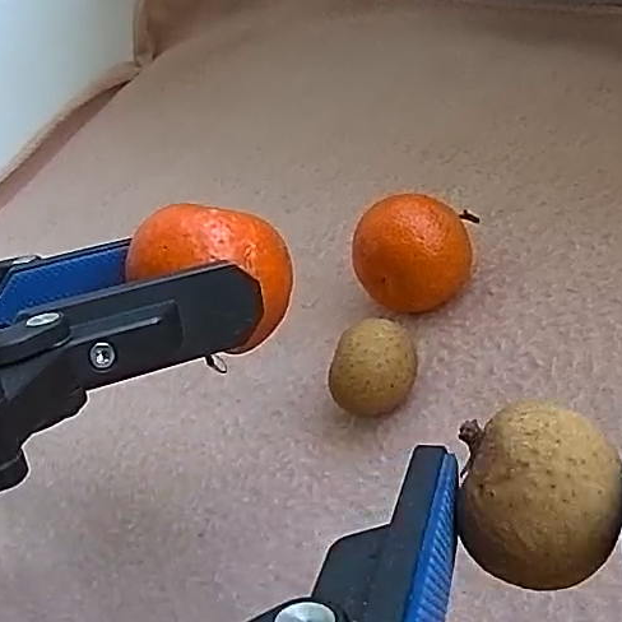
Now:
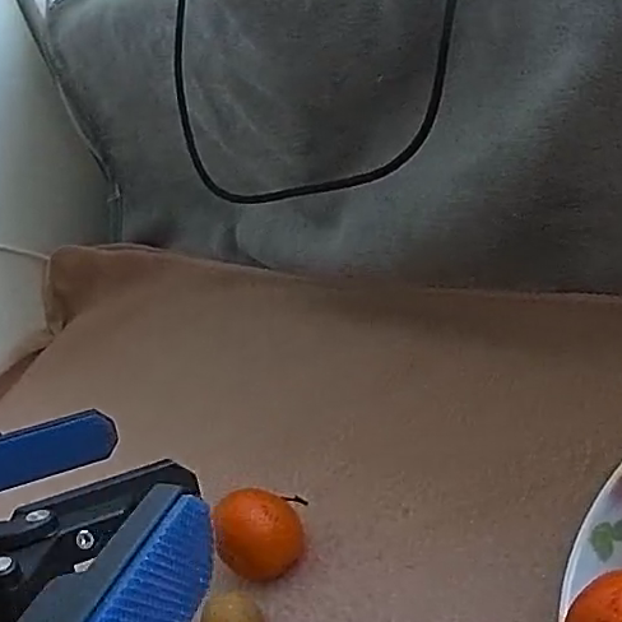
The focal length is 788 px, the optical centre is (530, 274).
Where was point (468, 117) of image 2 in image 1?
out of view
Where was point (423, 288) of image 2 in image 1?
[611, 10]
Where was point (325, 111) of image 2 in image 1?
out of view
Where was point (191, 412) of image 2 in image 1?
[316, 132]
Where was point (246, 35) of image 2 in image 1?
out of view
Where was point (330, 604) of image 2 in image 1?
[508, 344]
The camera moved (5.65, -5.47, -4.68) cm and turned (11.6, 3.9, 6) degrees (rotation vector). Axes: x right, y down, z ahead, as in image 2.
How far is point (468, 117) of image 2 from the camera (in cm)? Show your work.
Match in image 1: out of view, so can't triangulate
Depth ≈ 30.8 cm
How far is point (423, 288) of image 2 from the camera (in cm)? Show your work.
Match in image 1: (611, 10)
Lens distortion: too large to triangulate
Depth ≈ 38.9 cm
